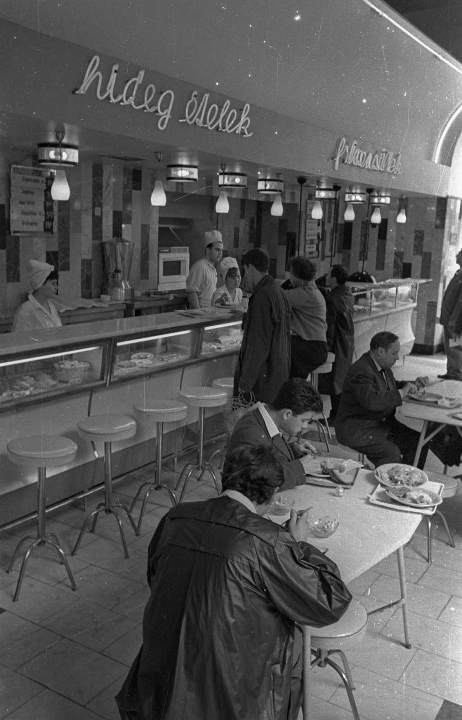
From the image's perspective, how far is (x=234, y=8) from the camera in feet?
10.4

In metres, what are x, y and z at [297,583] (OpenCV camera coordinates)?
(0.15, 0.49, 1.50)

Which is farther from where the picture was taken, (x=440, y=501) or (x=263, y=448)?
(x=440, y=501)

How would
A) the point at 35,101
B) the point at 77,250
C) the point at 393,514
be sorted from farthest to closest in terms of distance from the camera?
the point at 77,250 → the point at 35,101 → the point at 393,514

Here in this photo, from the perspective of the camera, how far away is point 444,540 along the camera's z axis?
3533mm

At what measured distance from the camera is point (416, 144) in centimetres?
323

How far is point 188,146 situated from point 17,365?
1503 mm

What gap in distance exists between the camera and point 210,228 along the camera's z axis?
473 centimetres

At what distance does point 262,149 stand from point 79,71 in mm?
1246

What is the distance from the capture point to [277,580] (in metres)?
1.50

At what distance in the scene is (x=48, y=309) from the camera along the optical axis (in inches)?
161

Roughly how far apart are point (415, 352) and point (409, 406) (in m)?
0.79

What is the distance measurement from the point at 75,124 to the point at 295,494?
1985mm

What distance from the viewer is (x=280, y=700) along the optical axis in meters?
1.62

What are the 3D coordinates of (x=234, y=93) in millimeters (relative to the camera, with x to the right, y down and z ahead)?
(22, -1520, 3875)

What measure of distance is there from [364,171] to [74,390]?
1942 mm

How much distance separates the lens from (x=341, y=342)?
4715mm

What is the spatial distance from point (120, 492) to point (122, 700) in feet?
7.42

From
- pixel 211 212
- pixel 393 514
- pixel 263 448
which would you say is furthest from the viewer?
pixel 211 212

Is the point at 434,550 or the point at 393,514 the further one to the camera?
the point at 434,550

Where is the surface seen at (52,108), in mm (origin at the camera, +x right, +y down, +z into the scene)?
(-794, -1118, 3018)

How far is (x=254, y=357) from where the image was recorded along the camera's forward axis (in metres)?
3.80

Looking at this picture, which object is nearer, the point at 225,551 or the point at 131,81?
the point at 225,551
